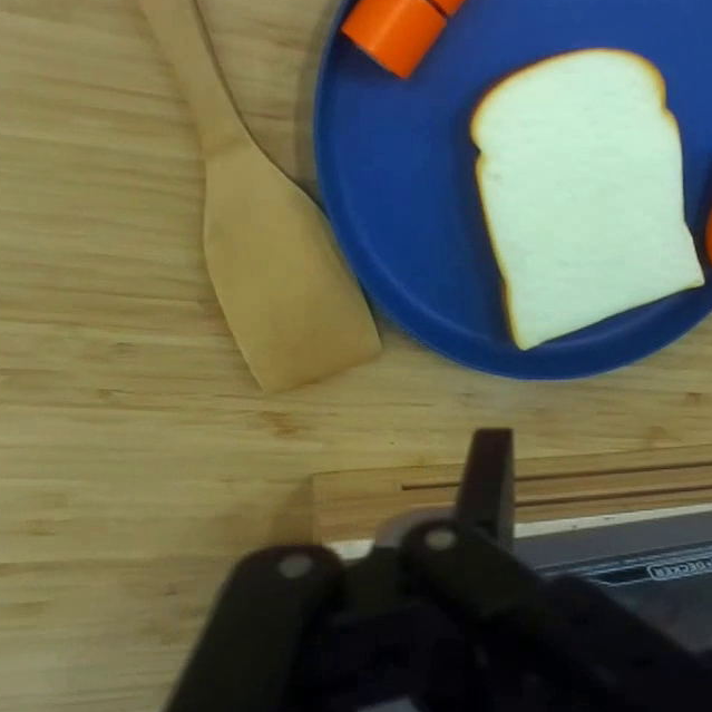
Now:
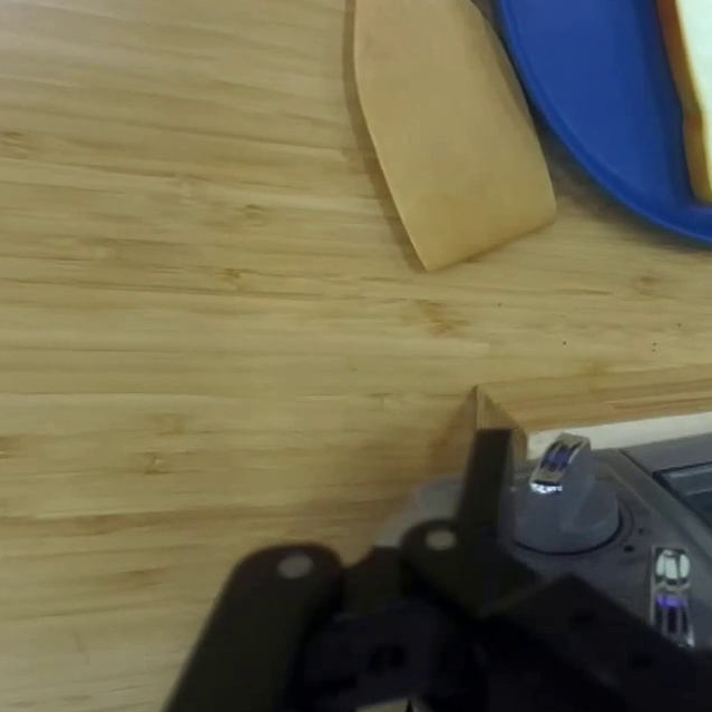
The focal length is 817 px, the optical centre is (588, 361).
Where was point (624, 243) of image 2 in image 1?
[447, 367]
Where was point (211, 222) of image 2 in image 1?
[86, 355]
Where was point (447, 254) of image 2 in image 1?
[283, 382]
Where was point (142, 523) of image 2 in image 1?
[32, 569]
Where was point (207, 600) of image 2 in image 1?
[86, 624]
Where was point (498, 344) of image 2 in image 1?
[333, 443]
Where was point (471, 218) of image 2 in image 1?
[305, 355]
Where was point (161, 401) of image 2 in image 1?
[46, 484]
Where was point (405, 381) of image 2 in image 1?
[251, 470]
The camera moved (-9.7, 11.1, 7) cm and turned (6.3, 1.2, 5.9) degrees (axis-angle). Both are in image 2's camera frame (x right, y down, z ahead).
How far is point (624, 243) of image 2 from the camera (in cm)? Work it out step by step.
Same point in image 1: (447, 367)
Lens distortion: small
Corrected for the turn = (447, 367) rotated by (-6.3, -1.2, -5.9) degrees = (434, 473)
Disparity in y = 473 - 243 = 230 px
Pixels from centre = 473 - 361 = 112 px
Depth = (focal length · move down - pixels from centre · move ahead) / disparity = (817 · 11.1 - 112 · 7) / 230 = (9068.7 - 784) / 230 = 8284.7 / 230 = 36.0 cm
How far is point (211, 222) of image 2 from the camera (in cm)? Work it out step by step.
Same point in image 1: (86, 355)
Lens distortion: small
Corrected for the turn = (86, 355) rotated by (-6.3, -1.2, -5.9) degrees = (64, 499)
Disparity in y = 499 - 222 = 277 px
Pixels from centre = 499 - 361 = 138 px
Depth = (focal length · move down - pixels from centre · move ahead) / disparity = (817 · 11.1 - 138 · 7) / 277 = (9068.7 - 966) / 277 = 8102.7 / 277 = 29.3 cm
